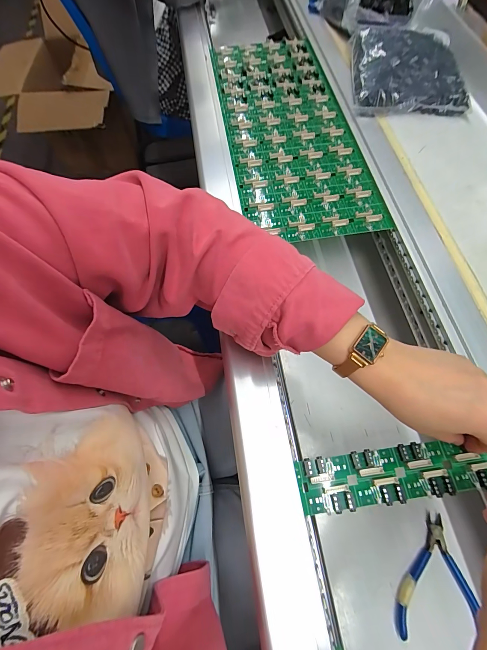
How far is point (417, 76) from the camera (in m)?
0.433
